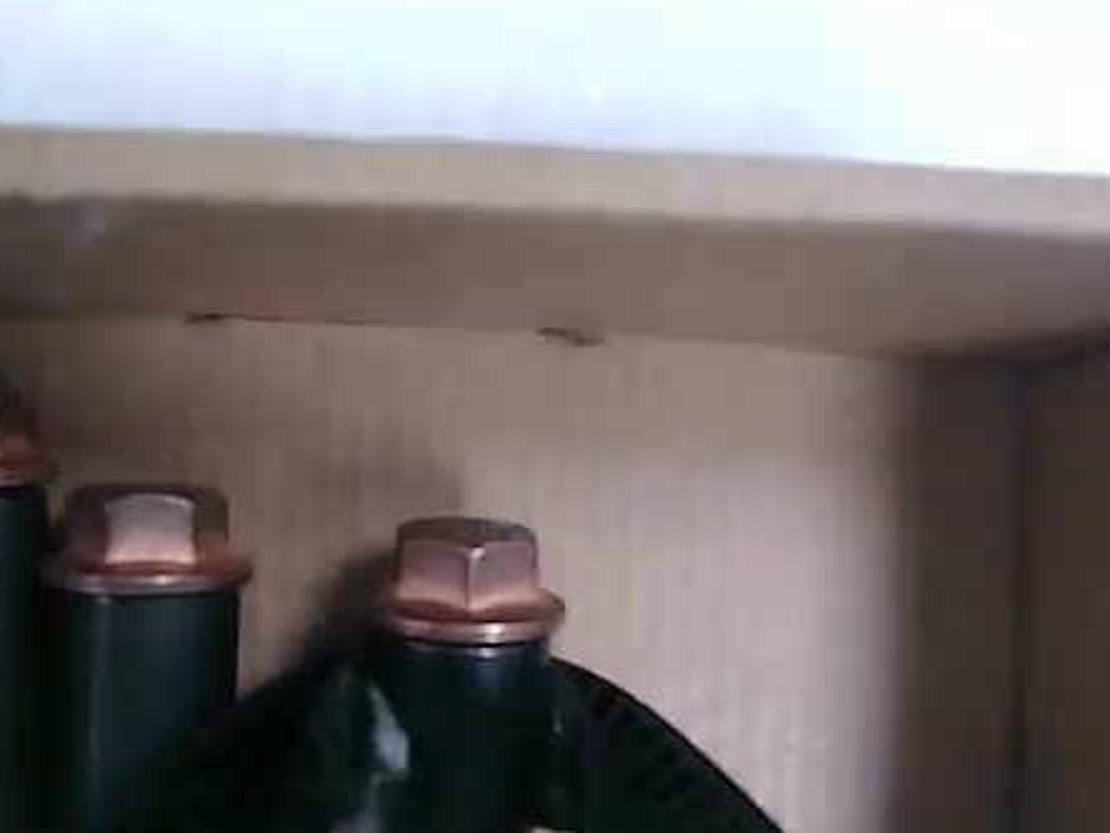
distance camera the copper-coloured bolt at 468,589
Give it in meters. Number only. 0.110
Test: the copper-coloured bolt at 468,589 width greater than 0.03 m? Reply YES or NO. NO
